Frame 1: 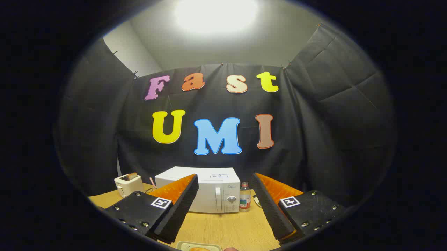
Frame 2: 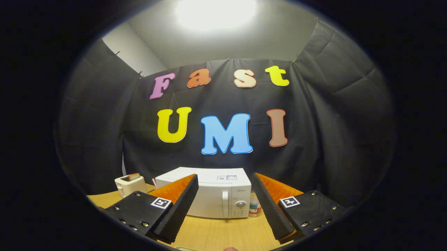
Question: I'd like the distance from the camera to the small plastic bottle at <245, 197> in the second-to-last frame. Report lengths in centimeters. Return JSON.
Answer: {"result_cm": 43.5}

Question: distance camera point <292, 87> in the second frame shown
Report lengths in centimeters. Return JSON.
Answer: {"result_cm": 76.4}

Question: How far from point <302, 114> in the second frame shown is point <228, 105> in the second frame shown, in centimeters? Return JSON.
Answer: {"result_cm": 54.3}

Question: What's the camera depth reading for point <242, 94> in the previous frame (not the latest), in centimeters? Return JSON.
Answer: {"result_cm": 88.9}

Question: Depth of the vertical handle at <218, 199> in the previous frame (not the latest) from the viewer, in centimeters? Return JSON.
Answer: {"result_cm": 40.6}

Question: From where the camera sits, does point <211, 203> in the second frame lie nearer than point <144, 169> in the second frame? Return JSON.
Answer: {"result": true}

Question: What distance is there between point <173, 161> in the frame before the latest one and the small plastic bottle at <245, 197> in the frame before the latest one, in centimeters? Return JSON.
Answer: {"result_cm": 61.8}

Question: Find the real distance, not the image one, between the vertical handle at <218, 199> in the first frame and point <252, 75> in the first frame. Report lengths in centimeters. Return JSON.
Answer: {"result_cm": 112.0}

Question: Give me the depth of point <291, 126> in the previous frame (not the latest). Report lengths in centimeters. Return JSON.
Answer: {"result_cm": 78.5}

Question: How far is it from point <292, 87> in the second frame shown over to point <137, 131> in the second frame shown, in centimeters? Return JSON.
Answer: {"result_cm": 141.5}

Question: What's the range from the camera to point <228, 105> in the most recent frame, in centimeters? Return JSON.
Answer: {"result_cm": 80.1}

